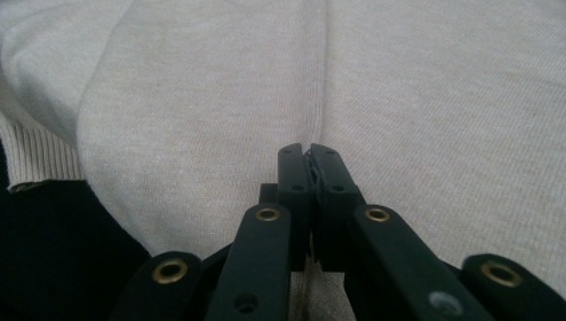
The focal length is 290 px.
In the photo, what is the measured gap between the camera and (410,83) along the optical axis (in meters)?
0.145

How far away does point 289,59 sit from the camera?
0.540 feet

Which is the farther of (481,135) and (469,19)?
(469,19)

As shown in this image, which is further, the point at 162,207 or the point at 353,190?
the point at 162,207

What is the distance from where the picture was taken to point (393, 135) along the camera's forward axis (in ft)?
0.411

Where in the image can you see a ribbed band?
[32,161]

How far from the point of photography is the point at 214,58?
0.171 metres

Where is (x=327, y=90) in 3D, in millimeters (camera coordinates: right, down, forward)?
(23, -35, 146)

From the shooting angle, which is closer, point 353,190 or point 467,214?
point 353,190

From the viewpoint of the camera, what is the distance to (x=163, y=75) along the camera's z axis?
0.165 metres

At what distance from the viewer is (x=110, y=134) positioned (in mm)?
130

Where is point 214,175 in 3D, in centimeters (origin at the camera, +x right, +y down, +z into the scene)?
(-2.4, 0.5, 10.2)

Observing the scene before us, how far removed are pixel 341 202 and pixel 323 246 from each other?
1.3 cm

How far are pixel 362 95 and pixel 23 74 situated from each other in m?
0.211

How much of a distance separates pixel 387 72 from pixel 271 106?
2.52 inches

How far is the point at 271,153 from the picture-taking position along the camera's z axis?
4.28 inches

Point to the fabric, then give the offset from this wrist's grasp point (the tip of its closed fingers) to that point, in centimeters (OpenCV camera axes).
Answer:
(202,100), offset (-4.9, -3.6, 3.2)

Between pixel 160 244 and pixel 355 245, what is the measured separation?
0.221 ft

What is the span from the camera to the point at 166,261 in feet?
0.198
